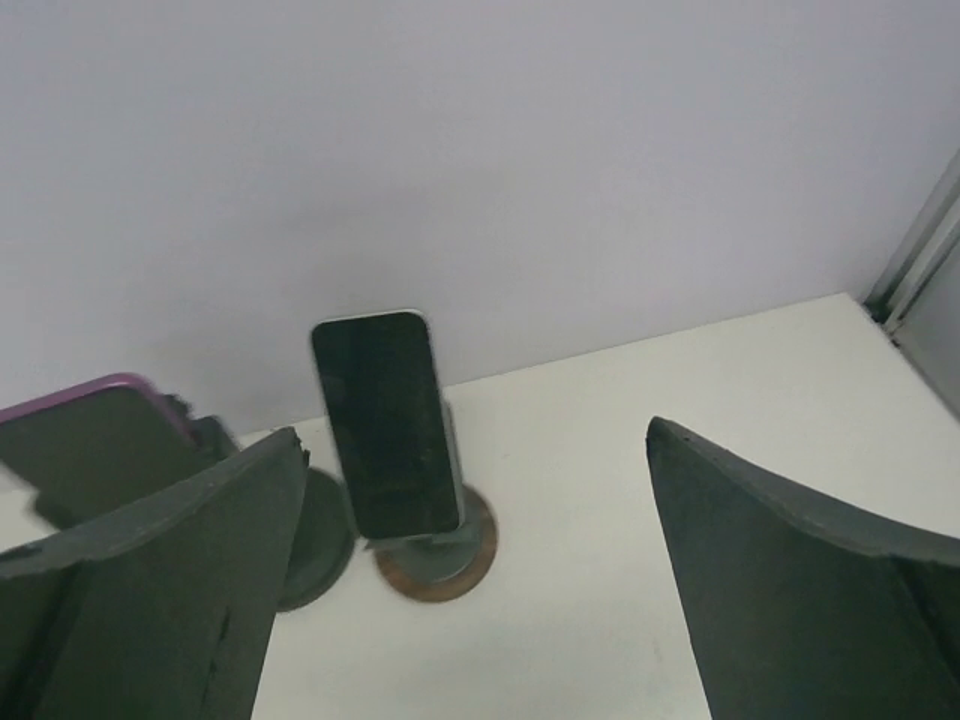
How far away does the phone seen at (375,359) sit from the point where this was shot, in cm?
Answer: 33.0 centimetres
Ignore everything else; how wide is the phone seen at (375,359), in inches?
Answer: 2.7 inches
